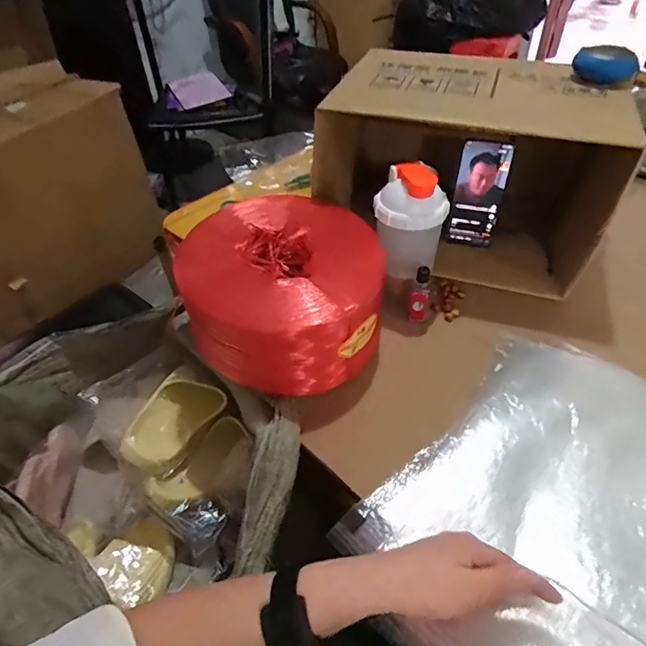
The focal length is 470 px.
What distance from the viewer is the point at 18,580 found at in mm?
504

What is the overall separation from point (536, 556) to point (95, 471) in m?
0.677

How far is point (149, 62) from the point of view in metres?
2.224

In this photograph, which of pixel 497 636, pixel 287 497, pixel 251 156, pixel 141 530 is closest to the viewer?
pixel 497 636

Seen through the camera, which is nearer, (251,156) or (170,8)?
(251,156)

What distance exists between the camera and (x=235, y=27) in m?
2.456

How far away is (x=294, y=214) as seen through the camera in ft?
2.176

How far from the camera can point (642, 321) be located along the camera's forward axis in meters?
0.707

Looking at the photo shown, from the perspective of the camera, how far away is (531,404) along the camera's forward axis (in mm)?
545

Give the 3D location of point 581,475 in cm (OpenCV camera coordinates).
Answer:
(27.4, 16.2, 49.4)

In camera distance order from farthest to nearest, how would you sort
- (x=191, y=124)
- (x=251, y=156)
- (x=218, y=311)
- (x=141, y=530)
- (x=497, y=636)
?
(x=191, y=124)
(x=251, y=156)
(x=141, y=530)
(x=218, y=311)
(x=497, y=636)

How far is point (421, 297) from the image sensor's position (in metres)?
0.656

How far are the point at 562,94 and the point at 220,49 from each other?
2.276 m

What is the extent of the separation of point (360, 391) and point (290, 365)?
0.323ft

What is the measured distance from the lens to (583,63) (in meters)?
0.675

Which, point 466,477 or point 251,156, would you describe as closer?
point 466,477

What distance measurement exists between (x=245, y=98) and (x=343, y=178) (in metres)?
1.570

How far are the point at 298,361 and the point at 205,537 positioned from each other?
264 mm

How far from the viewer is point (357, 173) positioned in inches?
34.81

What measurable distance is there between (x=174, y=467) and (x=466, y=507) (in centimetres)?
38.6

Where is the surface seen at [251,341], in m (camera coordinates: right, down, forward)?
(-0.087, 0.022, 0.567)

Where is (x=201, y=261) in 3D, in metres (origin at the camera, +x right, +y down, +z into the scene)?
(-0.160, -0.081, 0.614)
